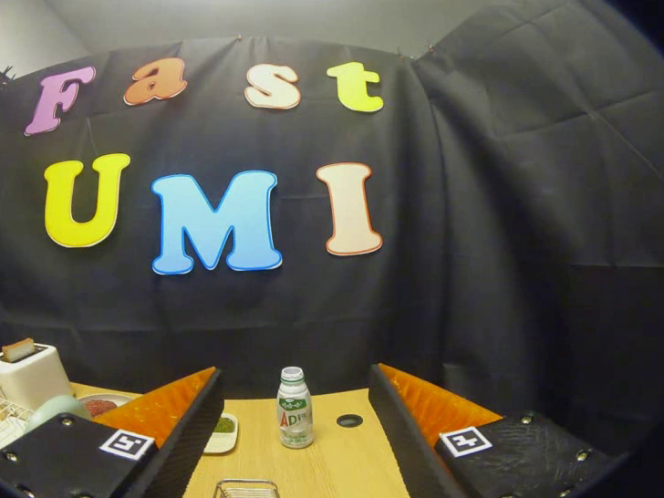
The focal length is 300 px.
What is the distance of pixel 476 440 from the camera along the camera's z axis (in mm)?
65

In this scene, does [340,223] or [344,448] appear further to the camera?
[340,223]

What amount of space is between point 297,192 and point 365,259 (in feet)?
0.93

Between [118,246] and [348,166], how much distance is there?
69.8cm

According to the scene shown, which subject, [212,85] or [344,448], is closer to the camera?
[344,448]

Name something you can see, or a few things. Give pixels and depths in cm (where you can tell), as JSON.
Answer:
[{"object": "bottle", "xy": [295, 407], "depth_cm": 41.0}, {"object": "plate", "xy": [56, 410]}]

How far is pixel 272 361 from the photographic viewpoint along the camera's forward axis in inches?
29.48

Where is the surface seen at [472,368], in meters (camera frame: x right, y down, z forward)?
(0.420, 0.393, 0.738)

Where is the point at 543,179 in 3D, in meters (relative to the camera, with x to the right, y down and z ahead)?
(0.546, -0.203, 0.605)

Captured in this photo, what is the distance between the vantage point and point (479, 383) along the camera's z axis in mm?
708

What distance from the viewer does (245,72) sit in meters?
0.78

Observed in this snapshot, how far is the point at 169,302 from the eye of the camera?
0.69m

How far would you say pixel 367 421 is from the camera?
0.53 metres

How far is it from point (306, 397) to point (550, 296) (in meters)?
0.62

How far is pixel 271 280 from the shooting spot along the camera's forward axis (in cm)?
76.8

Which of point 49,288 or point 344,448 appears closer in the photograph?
point 344,448

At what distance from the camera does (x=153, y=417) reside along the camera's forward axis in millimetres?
80

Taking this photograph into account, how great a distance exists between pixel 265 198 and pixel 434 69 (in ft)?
2.79
